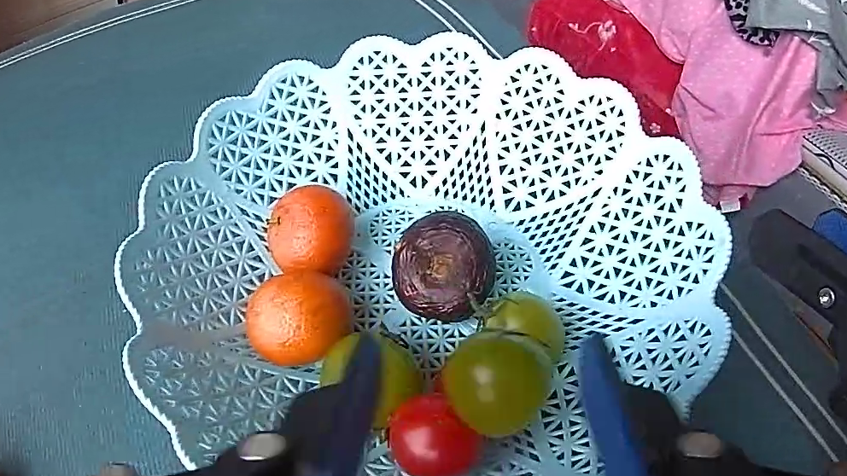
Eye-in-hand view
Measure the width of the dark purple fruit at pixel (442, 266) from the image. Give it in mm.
39 mm
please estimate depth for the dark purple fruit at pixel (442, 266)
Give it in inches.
7.6 in
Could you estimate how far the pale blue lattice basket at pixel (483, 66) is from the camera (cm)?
24.6 cm
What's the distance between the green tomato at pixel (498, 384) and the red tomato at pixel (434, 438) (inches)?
1.0 in
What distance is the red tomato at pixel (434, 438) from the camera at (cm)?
14.0 cm
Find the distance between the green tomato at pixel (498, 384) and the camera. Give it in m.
0.139 m
